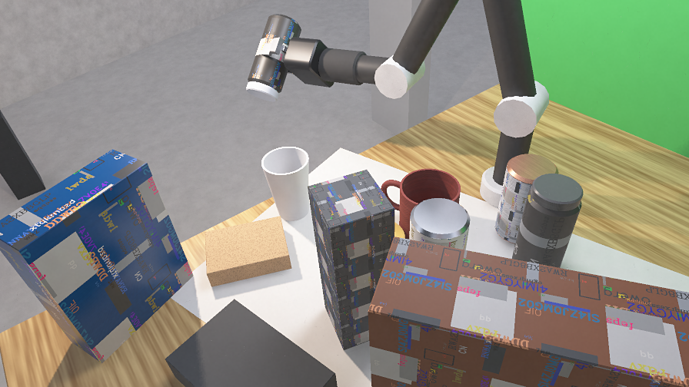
Could you check if the box at column 246, row 251 is closer to the camera than 1m?
a. No
b. Yes
b.

I'd like the distance from the camera to the cup at column 288, row 183.
a. 0.705m
b. 1.413m
a.

What is the depth separation between point column 70, row 213 and point column 408, row 84, the farther of the two?
a. 0.243m
b. 0.112m
a.

What's the distance from my viewpoint to the jar at column 548, row 219?
a. 0.844m
b. 1.247m
c. 1.844m
d. 0.571m
d.

I need to know if point column 642, row 295 is closer than 0.5m to the camera.
a. No
b. Yes
b.

Which is farther out, point column 265, row 373 or point column 139, row 133?
a. point column 139, row 133
b. point column 265, row 373
a.

